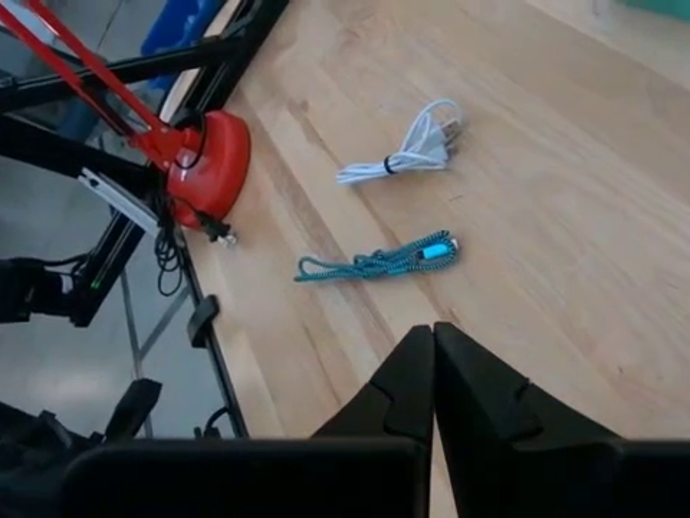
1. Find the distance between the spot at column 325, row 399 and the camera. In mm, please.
383
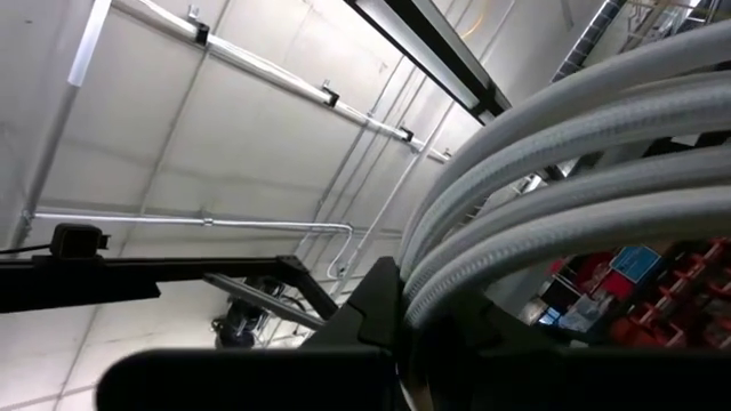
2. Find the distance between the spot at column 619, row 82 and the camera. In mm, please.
75
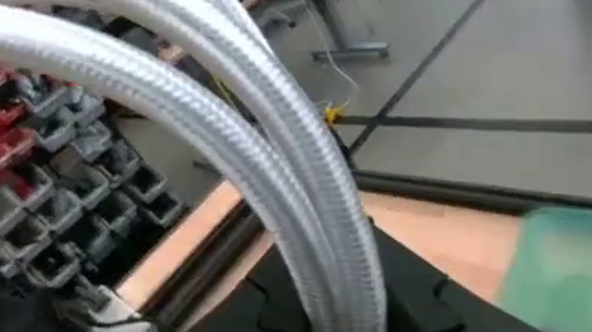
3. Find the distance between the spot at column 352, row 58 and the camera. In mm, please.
3019
